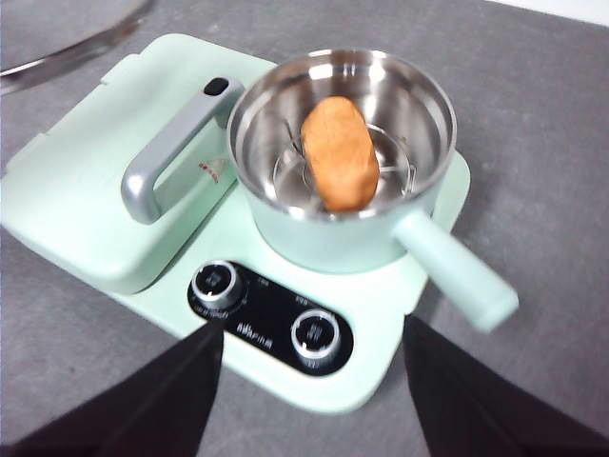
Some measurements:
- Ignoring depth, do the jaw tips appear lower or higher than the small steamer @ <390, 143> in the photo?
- lower
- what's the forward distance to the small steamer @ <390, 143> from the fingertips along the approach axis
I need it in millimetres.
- 239mm
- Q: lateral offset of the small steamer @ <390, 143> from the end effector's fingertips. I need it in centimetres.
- right 6.2cm
